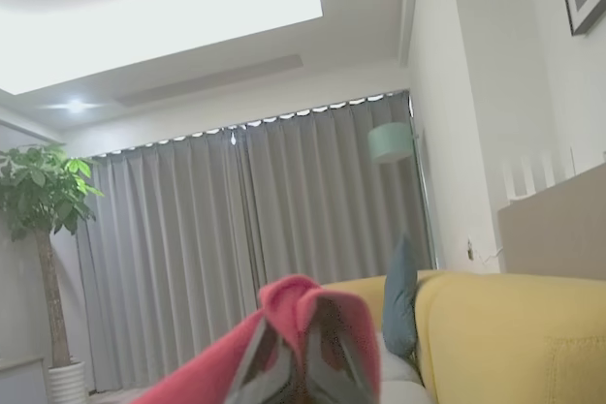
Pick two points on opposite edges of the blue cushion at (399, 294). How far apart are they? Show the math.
Physical size ≈ 45.9 cm
Edges: (399, 243), (399, 356)
Apparent size = 356 − 243 = 113 px
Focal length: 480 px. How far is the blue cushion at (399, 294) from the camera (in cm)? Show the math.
Distance = focal length × physical size ÷ apparent size = 480 × 45.9 ÷ 113 = 195.0 cm
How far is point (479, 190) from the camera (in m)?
1.894
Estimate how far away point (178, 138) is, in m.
4.012
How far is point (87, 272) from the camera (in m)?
4.168
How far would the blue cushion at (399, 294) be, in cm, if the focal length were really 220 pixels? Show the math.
Distance = focal length × physical size ÷ apparent size = 220 × 45.9 ÷ 113 = 89.4 cm
